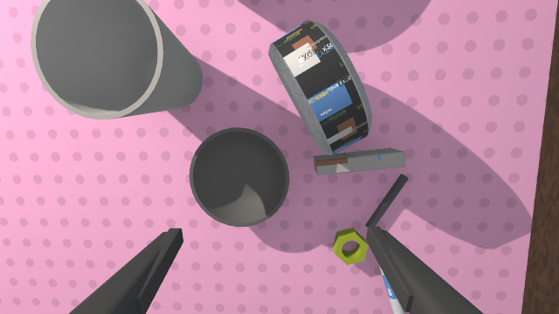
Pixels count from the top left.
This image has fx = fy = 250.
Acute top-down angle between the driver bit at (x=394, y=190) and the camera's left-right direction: 59°
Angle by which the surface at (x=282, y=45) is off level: 49°
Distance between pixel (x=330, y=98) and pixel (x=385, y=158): 0.08 m
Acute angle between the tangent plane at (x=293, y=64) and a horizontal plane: 23°
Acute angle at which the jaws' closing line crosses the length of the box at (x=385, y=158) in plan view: 7°
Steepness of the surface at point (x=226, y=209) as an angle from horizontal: 58°
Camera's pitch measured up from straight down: 8°
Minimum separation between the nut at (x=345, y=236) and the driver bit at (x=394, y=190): 0.01 m
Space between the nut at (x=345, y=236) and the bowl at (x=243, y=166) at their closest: 0.06 m
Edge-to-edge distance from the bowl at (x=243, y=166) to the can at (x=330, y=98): 0.03 m
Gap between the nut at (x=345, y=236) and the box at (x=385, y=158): 0.06 m
